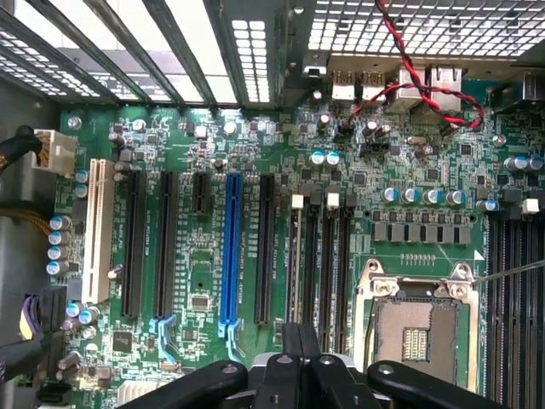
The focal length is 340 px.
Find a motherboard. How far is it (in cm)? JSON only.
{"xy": [218, 227], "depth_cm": 21.1}
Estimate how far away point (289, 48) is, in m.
0.167
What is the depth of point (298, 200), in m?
0.192
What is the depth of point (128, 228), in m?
0.203
